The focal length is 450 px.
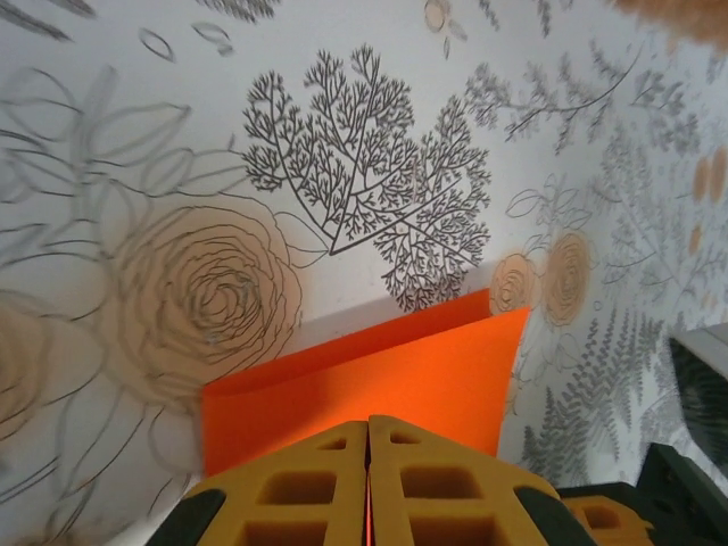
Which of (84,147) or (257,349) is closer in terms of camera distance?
(84,147)

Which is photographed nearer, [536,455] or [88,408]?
[88,408]

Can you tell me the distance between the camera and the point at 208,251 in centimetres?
8.5

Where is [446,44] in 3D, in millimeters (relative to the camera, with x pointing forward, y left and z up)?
(119, -23, 61)

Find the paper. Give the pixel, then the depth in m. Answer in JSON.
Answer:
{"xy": [375, 364], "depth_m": 0.115}

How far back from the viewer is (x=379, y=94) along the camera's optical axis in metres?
0.106

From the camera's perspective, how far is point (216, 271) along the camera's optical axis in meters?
0.087

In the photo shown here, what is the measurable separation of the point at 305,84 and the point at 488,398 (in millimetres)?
113

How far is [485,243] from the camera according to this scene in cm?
14.2

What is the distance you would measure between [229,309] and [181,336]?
1.0cm

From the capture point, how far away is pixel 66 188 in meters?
0.069

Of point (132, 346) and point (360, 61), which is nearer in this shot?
point (132, 346)

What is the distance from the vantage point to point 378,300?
116 millimetres

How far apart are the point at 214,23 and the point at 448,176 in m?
0.072

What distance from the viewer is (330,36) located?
9.6 centimetres

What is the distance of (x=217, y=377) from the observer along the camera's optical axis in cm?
9.0

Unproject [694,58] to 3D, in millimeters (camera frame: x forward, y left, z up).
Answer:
(243, -184, 118)
